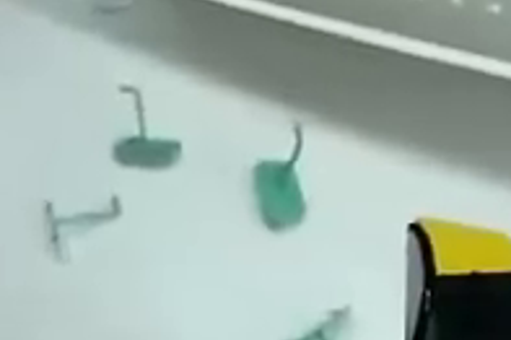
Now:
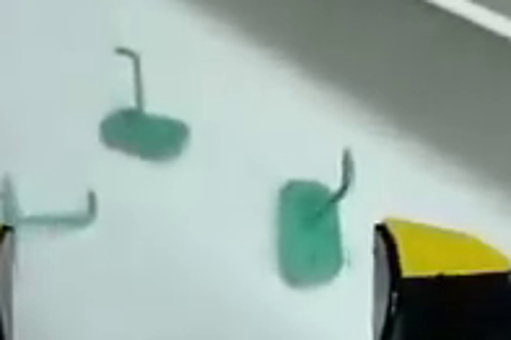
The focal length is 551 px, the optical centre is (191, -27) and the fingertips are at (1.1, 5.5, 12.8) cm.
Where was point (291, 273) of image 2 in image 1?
[274, 219]
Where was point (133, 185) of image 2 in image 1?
[145, 187]
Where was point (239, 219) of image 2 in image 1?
[232, 197]
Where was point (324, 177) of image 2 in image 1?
[284, 153]
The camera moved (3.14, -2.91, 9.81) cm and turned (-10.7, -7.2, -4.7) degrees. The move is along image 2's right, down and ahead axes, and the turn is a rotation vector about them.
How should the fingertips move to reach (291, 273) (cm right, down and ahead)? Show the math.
Same point in image 1: (274, 219)
Lens distortion: large, but it mostly cancels out here
With the camera's turn undone = (274, 219) rotated by (10.7, 7.2, 4.7) degrees = (323, 116)
Parallax in y = 116 - 273 = -157 px
Pixels from centre = 116 - (-27) = 143 px
Depth = (focal length * move down - pixels from centre * move ahead) / parallax = (551 * (-2.91) - 143 * 9.81) / (-157) = (-1603.41 - 1402.83) / (-157) = -3006.24 / (-157) = 19.1 cm
Right of the camera ≈ 3.9 cm
Down from the camera ≈ 11.8 cm
From the fingertips = (right, down, depth) - fingertips = (3.9, 11.8, 19.1) - (1.1, 5.5, 12.8) = (2.8, 6.3, 6.3) cm
Would the fingertips close on that exact spot? no
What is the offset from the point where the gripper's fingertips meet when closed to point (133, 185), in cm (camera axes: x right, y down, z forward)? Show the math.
Same point in image 1: (145, 187)
Lens distortion: large, but it mostly cancels out here
With the camera's turn undone = (145, 187) rotated by (10.7, 7.2, 4.7) degrees = (203, 73)
Parallax in y = 73 - 185 = -112 px
Pixels from centre = 73 - (-27) = 100 px
Depth = (focal length * move down - pixels from centre * move ahead) / parallax = (551 * (-2.91) - 100 * 9.81) / (-112) = (-1603.41 - 981) / (-112) = -2584.41 / (-112) = 23.1 cm
Right of the camera ≈ -2.6 cm
Down from the camera ≈ 9.4 cm
From the fingertips = (right, down, depth) - fingertips = (-2.6, 9.4, 23.1) - (1.1, 5.5, 12.8) = (-3.7, 3.9, 10.3) cm
Would the fingertips close on that exact spot? no
